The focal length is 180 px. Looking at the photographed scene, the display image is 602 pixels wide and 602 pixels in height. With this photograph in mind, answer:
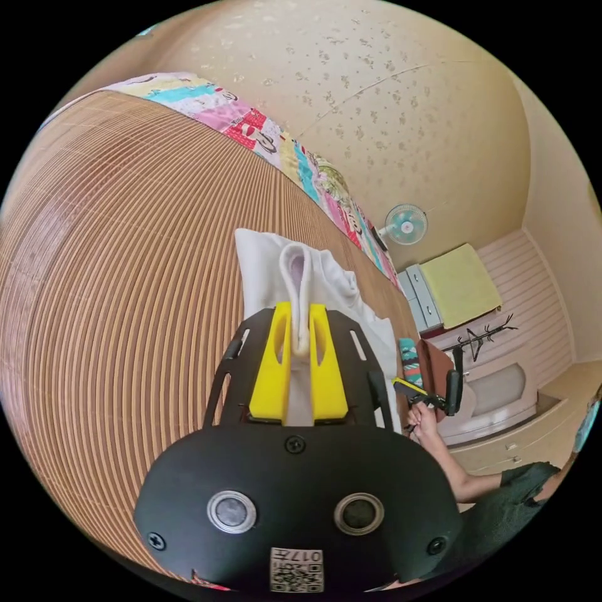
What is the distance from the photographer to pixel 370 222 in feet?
5.193

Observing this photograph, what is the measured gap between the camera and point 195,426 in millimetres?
121

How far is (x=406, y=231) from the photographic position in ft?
4.286

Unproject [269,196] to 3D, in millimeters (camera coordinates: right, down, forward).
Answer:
(-79, -258, 363)

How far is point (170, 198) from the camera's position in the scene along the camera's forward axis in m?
0.177

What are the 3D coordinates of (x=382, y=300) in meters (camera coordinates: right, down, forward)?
(0.367, -0.034, 0.776)

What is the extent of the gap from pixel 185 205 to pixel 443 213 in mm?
2370

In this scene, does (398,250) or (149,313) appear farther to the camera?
(398,250)

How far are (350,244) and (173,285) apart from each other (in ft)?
2.363

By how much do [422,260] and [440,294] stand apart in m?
0.569

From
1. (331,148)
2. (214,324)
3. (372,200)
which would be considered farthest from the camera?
(372,200)

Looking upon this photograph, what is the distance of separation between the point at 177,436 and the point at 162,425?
0.054 feet

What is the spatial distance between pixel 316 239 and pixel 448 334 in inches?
104.17

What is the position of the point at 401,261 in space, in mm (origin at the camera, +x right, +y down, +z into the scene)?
(1377, -644, 2213)

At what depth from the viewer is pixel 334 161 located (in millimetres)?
1057

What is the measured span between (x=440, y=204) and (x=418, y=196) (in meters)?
0.349

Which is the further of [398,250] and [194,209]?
[398,250]

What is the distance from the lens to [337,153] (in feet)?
3.286

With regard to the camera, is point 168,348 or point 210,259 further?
point 210,259

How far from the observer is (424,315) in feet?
6.534

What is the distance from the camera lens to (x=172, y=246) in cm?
16.6

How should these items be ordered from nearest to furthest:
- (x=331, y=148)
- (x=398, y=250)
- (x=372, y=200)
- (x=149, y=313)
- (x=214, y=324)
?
(x=149, y=313) < (x=214, y=324) < (x=331, y=148) < (x=372, y=200) < (x=398, y=250)

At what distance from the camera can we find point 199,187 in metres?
0.222
